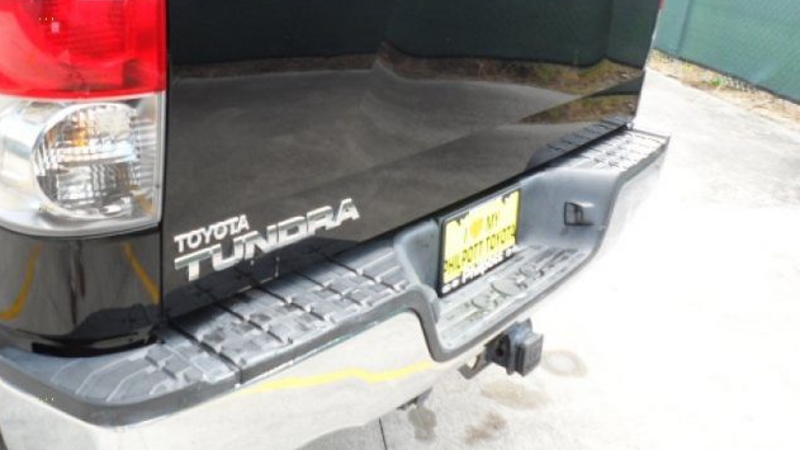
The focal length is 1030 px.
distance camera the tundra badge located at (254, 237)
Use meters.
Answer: 1.67 meters.
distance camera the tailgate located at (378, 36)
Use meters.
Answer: 1.75 meters.
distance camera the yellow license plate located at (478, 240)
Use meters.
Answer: 2.09 meters.
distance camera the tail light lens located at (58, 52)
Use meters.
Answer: 1.43 meters.
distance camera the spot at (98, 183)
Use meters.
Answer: 1.48 meters.
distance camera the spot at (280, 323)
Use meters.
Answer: 1.64 meters.
